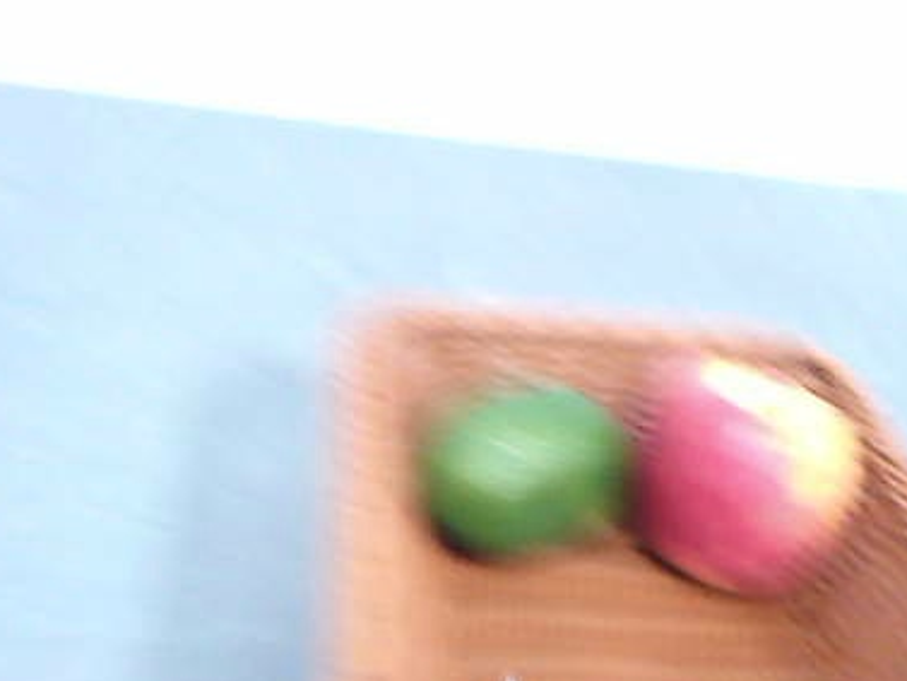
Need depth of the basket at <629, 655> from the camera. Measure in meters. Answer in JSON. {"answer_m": 0.360}
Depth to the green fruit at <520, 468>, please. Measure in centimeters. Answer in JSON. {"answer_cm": 35.2}
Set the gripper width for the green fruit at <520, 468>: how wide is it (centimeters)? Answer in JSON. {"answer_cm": 7.1}
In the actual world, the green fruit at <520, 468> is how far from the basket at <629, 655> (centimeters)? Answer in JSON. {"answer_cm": 7.2}
